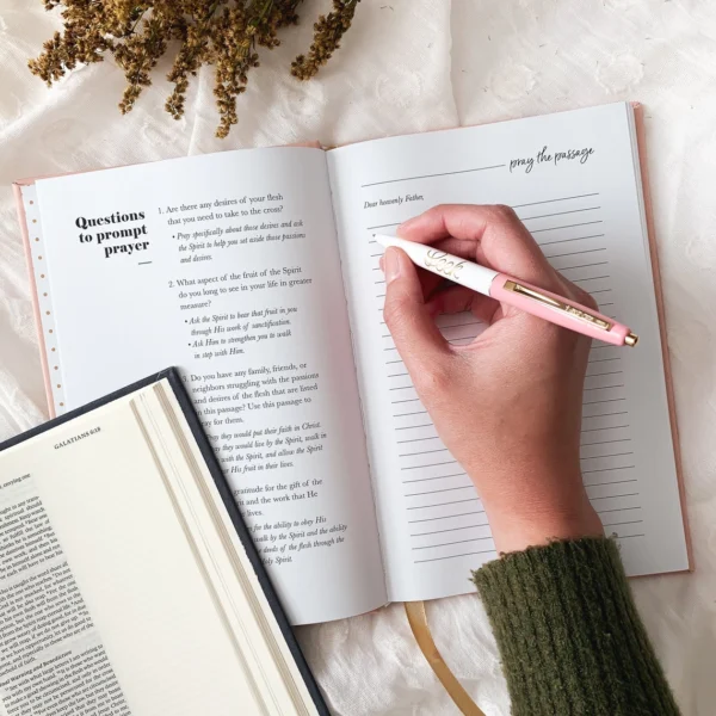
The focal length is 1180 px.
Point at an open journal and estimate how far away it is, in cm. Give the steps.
Location: (332, 347)
Endpoints: (31, 266), (666, 405)
Size in pixels = sqrt((666 - 31)**2 + (405 - 266)**2) = 650 px
Real size ~ 34.4 cm
Distance from the camera = focal length * real size / size in pixels = 1180 * 34.4 / 650 = 62.4 cm
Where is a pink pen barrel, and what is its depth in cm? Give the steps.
Location: (560, 310)
Endpoints: (492, 283), (635, 341)
Size in pixels = sqrt((635 - 492)**2 + (341 - 283)**2) = 154 px
Real size ~ 7.1 cm
Distance from the camera = focal length * real size / size in pixels = 1180 * 7.1 / 154 = 54.4 cm
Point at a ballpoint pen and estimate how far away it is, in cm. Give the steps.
Location: (514, 291)
Endpoints: (374, 234), (636, 341)
Size in pixels = sqrt((636 - 374)**2 + (341 - 234)**2) = 283 px
Real size ~ 13.3 cm
Distance from the camera = focal length * real size / size in pixels = 1180 * 13.3 / 283 = 55.5 cm
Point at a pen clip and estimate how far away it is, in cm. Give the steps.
Location: (559, 306)
Endpoints: (505, 282), (610, 327)
Size in pixels = sqrt((610 - 505)**2 + (327 - 282)**2) = 114 px
Real size ~ 5.2 cm
Distance from the camera = focal length * real size / size in pixels = 1180 * 5.2 / 114 = 53.8 cm
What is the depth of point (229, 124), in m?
0.612
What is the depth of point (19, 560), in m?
0.625
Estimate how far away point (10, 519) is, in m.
0.626
